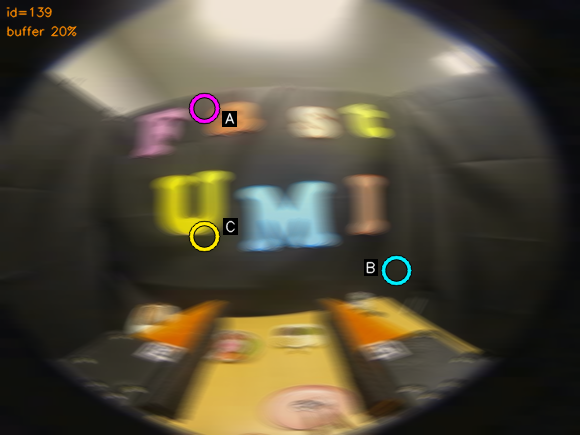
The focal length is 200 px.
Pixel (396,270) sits 91.5 cm from the camera.
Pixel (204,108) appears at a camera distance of 80.3 cm.
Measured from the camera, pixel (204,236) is 75.9 cm away.
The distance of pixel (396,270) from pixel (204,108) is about 138.5 cm.
